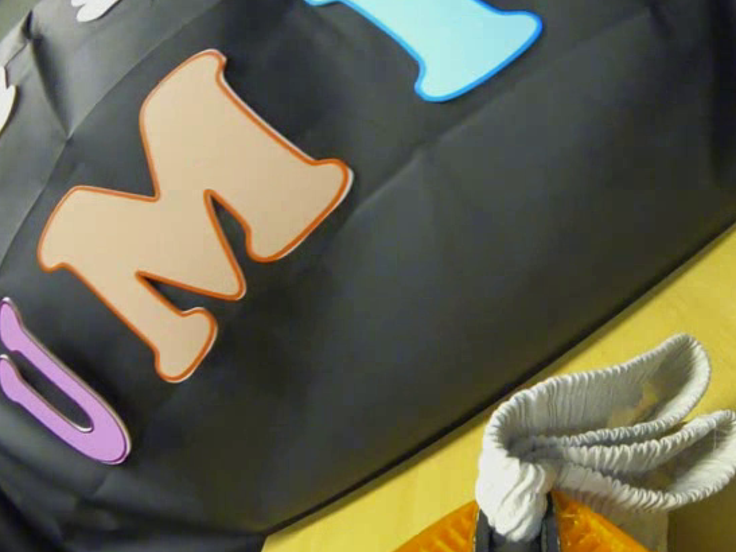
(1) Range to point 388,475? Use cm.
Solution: around 60 cm
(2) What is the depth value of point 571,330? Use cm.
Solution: around 48 cm
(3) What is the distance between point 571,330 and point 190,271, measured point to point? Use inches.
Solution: around 19 in
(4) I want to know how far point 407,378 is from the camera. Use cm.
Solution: around 53 cm
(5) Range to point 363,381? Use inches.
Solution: around 22 in
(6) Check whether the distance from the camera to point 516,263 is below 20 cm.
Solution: no
